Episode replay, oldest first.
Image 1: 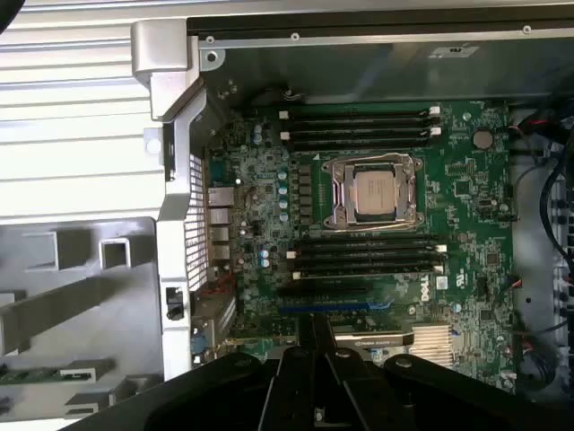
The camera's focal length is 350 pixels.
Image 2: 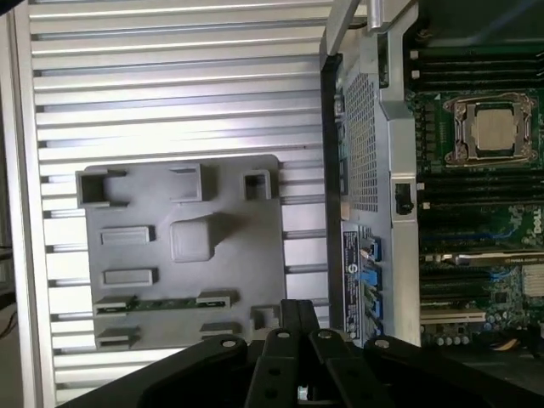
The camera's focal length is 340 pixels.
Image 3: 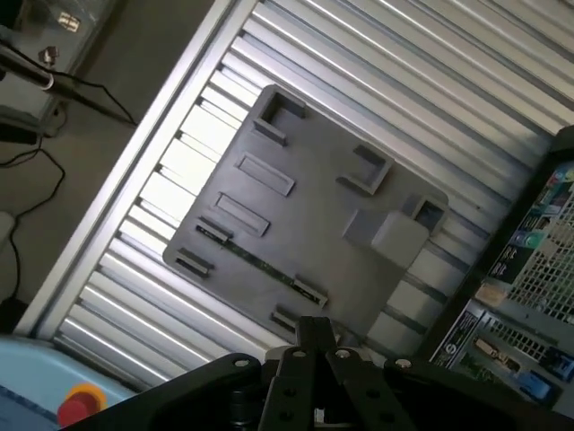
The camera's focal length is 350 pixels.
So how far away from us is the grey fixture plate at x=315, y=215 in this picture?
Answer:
0.350m
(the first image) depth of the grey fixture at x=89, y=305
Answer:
0.356m
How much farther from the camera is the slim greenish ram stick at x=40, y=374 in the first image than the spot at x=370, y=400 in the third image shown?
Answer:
0.290m
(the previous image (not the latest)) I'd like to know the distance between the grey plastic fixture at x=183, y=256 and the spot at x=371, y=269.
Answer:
0.136m
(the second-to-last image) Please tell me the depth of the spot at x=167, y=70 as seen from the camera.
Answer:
0.378m
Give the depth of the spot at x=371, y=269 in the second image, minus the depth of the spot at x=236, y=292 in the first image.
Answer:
-0.114m
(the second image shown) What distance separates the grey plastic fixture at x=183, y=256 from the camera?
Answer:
0.234m
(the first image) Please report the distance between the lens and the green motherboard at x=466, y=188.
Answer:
0.357m
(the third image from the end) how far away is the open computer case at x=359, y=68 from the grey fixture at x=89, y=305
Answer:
0.339m
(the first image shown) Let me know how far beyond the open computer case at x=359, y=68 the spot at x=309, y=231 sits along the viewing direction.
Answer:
0.085m
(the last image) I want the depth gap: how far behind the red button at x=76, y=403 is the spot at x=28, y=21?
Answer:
0.739m
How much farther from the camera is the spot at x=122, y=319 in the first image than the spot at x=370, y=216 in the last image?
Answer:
0.091m
